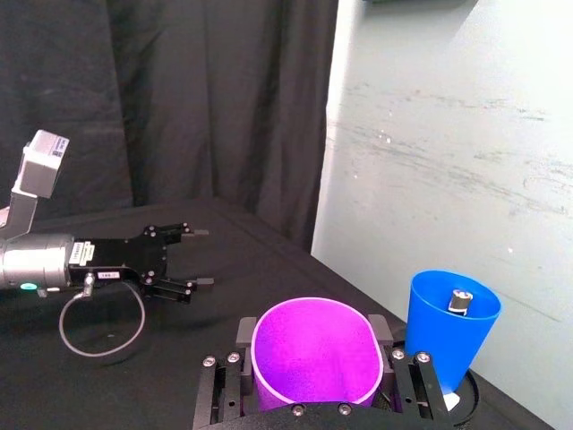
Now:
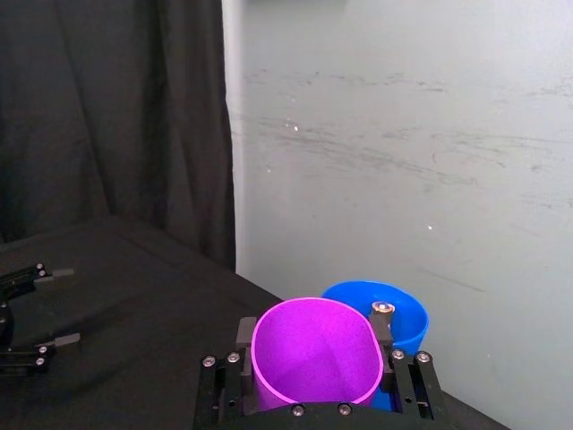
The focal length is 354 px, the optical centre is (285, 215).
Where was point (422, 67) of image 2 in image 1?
[525, 96]
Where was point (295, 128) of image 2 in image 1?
[388, 140]
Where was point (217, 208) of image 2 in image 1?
[302, 204]
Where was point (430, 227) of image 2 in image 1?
[510, 250]
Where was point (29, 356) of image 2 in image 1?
[180, 286]
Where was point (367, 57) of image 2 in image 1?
[470, 82]
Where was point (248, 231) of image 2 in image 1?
[326, 230]
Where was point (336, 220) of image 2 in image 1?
[414, 231]
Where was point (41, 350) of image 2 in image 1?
[188, 285]
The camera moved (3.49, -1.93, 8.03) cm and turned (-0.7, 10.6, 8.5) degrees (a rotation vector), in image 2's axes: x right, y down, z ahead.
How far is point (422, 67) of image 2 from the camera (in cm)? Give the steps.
Same point in image 1: (525, 96)
Lens distortion: small
With the camera's turn undone = (525, 96) rotated by (0.7, -10.6, -8.5) degrees = (422, 76)
Shift in y = 76 - 67 = 9 px, too small to triangulate
Depth by eye: about 56.3 cm
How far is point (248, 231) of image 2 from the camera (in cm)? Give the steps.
Same point in image 1: (326, 230)
Lens distortion: small
With the camera's turn undone = (326, 230) rotated by (0.7, -10.6, -8.5) degrees = (262, 224)
Shift in x = 262 - 248 = 14 px
Pixels from centre = 262 - 285 = -23 px
Depth = (focal length * move right - pixels from centre * move ahead) / shift = (354 * 3.49 - (-23) * 8.03) / 14 = (1235.46 - (-184.69)) / 14 = 1420.15 / 14 = 101.4 cm
